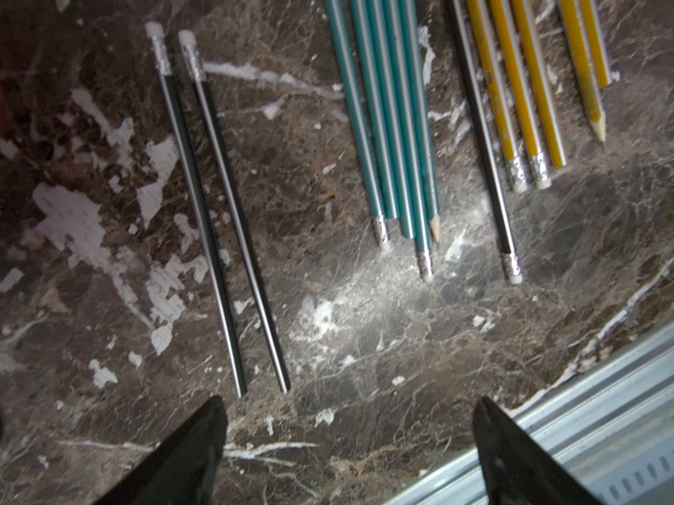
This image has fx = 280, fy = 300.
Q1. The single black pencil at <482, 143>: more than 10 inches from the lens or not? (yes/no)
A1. no

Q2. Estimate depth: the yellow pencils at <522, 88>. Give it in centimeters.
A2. about 14.2 centimeters

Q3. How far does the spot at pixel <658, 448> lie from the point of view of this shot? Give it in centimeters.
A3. about 20.9 centimeters

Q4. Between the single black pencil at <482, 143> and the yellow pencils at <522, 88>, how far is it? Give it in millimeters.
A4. about 31 millimeters

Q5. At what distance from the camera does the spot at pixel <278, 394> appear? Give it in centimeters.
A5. about 19.2 centimeters

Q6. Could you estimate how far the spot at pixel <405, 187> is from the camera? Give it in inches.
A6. about 6.0 inches

